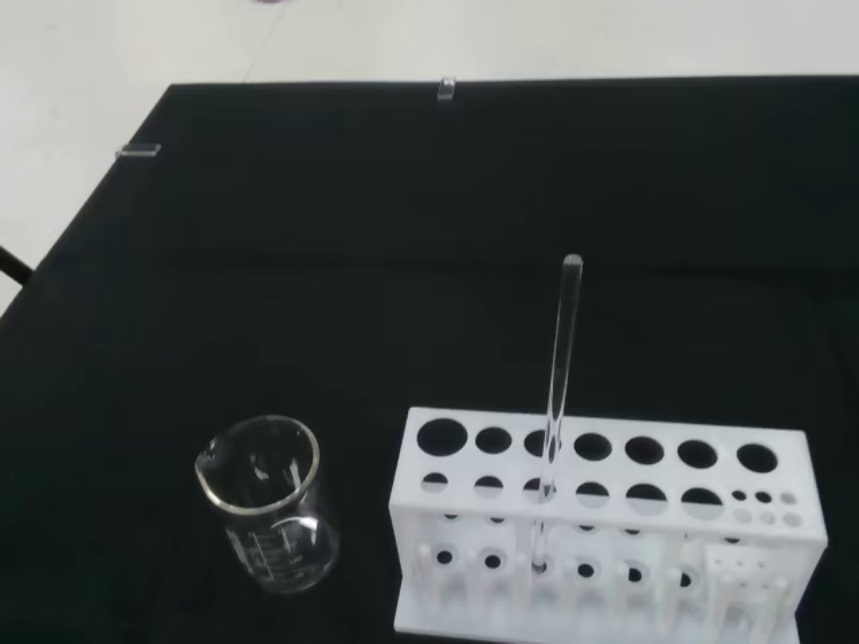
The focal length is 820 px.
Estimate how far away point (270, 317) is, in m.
0.70
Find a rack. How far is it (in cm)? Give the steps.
Pixel: (604, 515)
Opposite edges: (393, 520), (825, 544)
Size in pixels = √((825 − 393)² + (544 − 520)²) = 433 px
Actual size ≈ 22.6 cm
Distance from the camera = focal length × actual size ÷ size in pixels = 820 × 22.6 ÷ 433 = 42.8 cm
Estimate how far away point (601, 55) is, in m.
2.42
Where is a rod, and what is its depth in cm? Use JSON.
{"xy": [557, 377], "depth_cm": 38.7}
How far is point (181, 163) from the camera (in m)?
0.89
